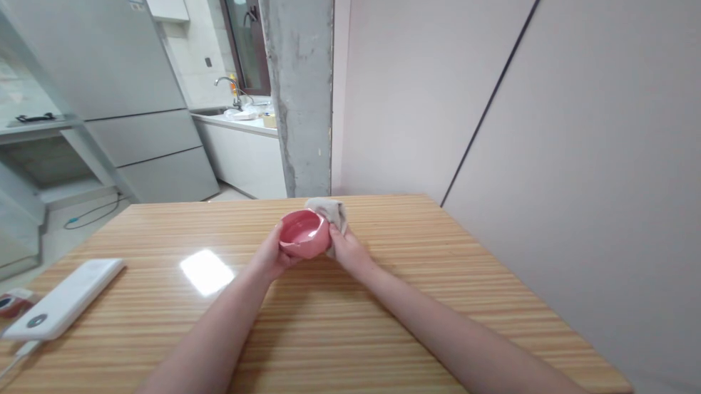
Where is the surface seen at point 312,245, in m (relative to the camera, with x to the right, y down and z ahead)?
(-0.065, 0.105, 0.377)

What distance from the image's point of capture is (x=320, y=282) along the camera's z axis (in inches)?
16.31

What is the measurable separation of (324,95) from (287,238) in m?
0.518

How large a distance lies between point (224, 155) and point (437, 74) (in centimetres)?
144.7

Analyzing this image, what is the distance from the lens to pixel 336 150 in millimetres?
776

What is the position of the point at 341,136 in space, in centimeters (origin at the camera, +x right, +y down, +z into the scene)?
(-3.2, -27.2, 73.0)

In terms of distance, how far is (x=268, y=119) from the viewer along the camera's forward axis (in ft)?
3.246

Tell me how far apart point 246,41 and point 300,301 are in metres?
2.246

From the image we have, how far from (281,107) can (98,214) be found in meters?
2.064

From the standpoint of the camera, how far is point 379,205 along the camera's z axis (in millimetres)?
635

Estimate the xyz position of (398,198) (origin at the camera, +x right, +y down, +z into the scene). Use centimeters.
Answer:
(13.1, 0.0, 67.5)

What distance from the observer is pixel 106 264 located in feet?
1.178

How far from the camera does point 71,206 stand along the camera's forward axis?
1528 mm

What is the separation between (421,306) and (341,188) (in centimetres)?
63.8

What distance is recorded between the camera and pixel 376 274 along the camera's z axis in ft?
1.179

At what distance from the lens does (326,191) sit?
0.884 m

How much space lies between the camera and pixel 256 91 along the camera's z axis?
5.711 feet

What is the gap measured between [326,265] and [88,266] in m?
0.445
